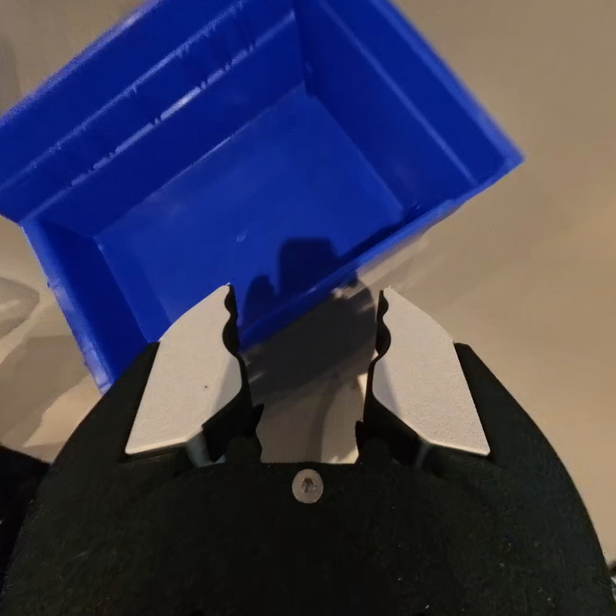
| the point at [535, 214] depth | 20.9 cm |
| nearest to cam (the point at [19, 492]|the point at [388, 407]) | the point at [388, 407] |
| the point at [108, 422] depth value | 6.4 cm |
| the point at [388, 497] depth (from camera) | 4.7 cm |
